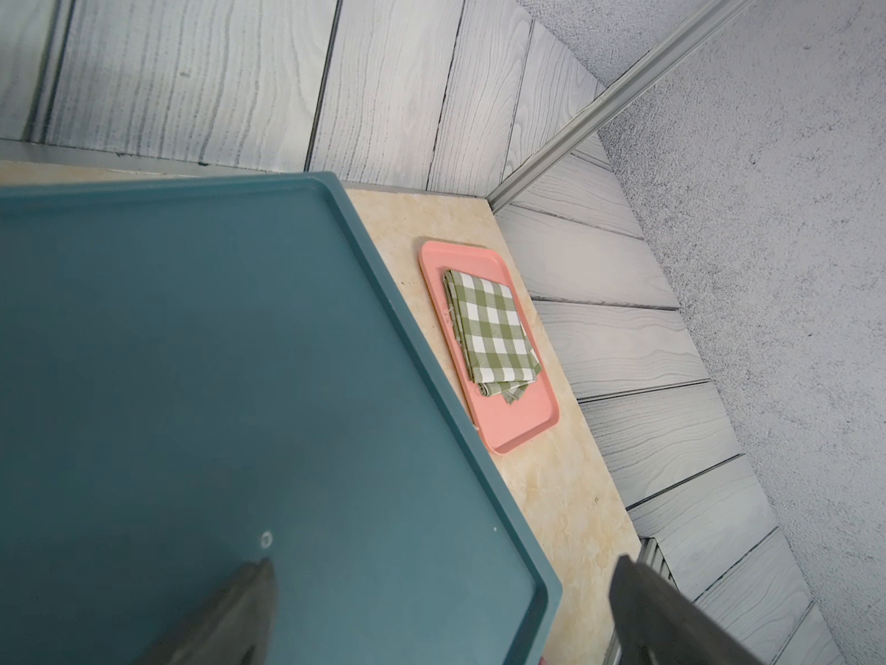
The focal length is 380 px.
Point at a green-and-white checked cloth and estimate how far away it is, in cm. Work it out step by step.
Location: (496, 347)
Opposite edges: (466, 273), (516, 399)
Apparent span = √((516 - 466)² + (399 - 273)²) = 136 px
Physical span ≈ 19.4 cm
Distance = focal length × physical span / apparent span = 380 × 19.4 / 136 = 54.2 cm
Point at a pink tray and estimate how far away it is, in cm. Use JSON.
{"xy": [507, 425], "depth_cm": 55.1}
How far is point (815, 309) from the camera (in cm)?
55.0
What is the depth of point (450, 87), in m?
0.46
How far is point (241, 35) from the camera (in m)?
0.30
